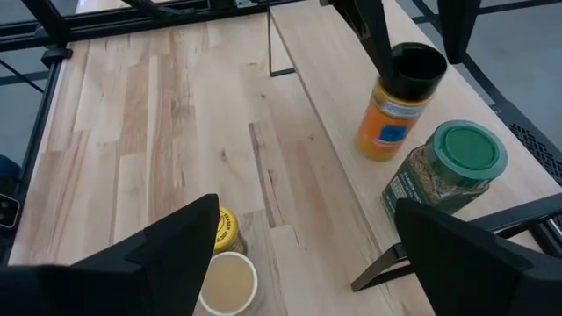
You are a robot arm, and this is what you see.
Q: Which sits closer to the camera, the point at (198, 254) or the point at (419, 132), in this frame?
A: The point at (198, 254)
Q: Is the point at (525, 113) further away from the camera than the point at (111, 193)?
A: Yes
Q: In this image, is the point at (266, 115) over 93 centimetres away from the camera?
A: No
Q: camera to the point at (497, 81) distance pls
Report lengths in cm.
A: 156.7 centimetres
Q: How far is the point at (213, 163) located from the point at (419, 132)? Report lengths in cm.
A: 30.8 centimetres
